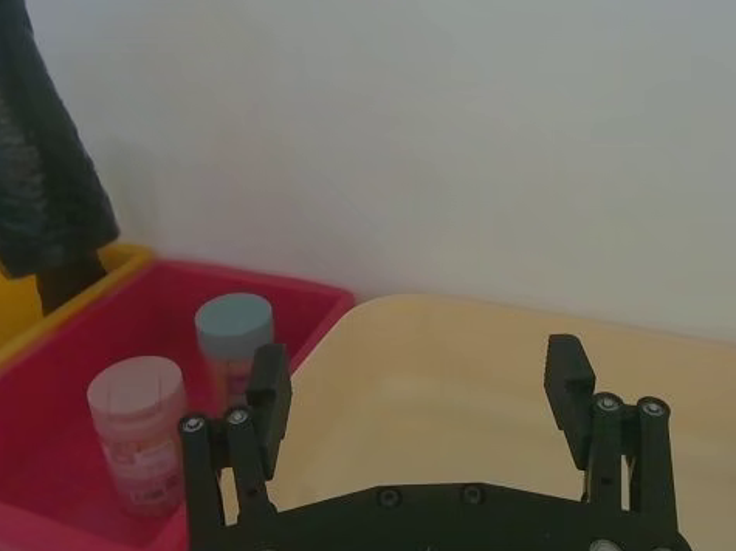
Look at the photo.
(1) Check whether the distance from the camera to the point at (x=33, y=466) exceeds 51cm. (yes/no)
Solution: No
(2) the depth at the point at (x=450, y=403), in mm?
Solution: ~440mm
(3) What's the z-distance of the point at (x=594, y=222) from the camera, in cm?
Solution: ~37.5cm
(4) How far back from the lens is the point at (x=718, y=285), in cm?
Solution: ~36.2cm
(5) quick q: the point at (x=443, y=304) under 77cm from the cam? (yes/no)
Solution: Yes
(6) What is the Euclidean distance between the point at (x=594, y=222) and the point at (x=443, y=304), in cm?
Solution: ~11.5cm
